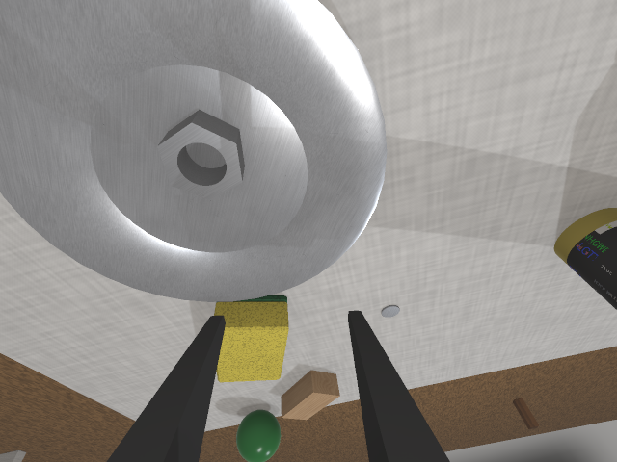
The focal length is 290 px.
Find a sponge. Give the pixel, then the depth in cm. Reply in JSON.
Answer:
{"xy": [253, 339], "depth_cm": 24.4}

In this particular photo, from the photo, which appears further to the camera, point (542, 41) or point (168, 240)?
point (168, 240)

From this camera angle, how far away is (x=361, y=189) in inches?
7.29

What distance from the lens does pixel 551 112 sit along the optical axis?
0.179m

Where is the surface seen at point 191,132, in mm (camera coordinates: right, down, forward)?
(-57, -48, 140)

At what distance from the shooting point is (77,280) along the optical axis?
22.7 centimetres

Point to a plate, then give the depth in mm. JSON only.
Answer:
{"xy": [150, 79], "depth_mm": 142}

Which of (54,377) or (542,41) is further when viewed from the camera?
(54,377)

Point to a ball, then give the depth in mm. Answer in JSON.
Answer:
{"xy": [258, 436], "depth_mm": 385}

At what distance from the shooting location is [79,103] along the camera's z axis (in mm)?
143

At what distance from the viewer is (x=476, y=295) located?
0.299 metres

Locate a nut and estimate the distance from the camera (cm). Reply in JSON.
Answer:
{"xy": [194, 172], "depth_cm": 16.4}

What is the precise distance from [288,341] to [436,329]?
17.1 cm

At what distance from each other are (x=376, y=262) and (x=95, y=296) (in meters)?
0.238

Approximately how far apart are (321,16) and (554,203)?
8.93 inches

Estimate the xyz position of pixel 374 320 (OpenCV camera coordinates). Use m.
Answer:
(0.071, 0.095, 0.308)

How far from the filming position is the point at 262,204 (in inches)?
7.69

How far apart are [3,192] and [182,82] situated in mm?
119

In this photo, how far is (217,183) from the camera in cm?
15.9

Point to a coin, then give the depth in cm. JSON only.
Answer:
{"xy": [389, 311], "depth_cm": 29.7}

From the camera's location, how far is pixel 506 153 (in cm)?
19.4

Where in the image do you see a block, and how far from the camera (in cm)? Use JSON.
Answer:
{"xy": [309, 395], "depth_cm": 35.0}

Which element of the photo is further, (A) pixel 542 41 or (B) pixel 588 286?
(B) pixel 588 286
